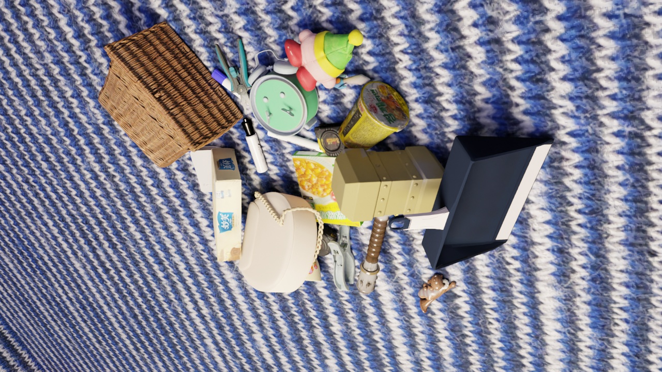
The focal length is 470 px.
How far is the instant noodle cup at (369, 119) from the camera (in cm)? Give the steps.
Edges: (343, 120), (409, 120)
Physical size across the line of sight ≈ 11.6 cm
Apparent size = 409 − 343 = 66 px
Depth = focal length × physical size ÷ apparent size = 470 × 11.6 ÷ 66 = 82.6 cm
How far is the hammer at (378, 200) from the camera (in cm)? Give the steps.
Edges: (364, 149), (364, 293)
Physical size across the line of sight ≈ 27.8 cm
Apparent size = 293 − 149 = 144 px
Depth = focal length × physical size ÷ apparent size = 470 × 27.8 ÷ 144 = 90.7 cm
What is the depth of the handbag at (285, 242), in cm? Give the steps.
Edges: (278, 192), (278, 292)
Physical size across the line of sight ≈ 21.6 cm
Apparent size = 292 − 192 = 100 px
Depth = focal length × physical size ÷ apparent size = 470 × 21.6 ÷ 100 = 101.5 cm
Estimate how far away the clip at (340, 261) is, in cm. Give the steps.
Edges: (339, 227), (348, 290)
Physical size across the line of sight ≈ 14.6 cm
Apparent size = √((348 − 339)² + (290 − 227)²) = 64 px
Depth = focal length × physical size ÷ apparent size = 470 × 14.6 ÷ 64 = 107.2 cm
